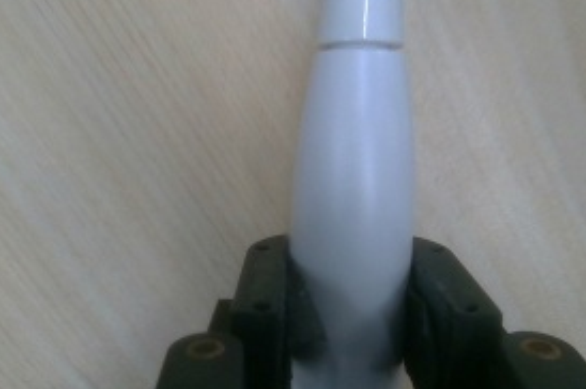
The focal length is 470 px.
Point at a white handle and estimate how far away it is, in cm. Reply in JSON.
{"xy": [351, 178], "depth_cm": 8.1}
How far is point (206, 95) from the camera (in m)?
0.116
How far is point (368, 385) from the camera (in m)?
0.088
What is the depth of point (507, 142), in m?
0.120
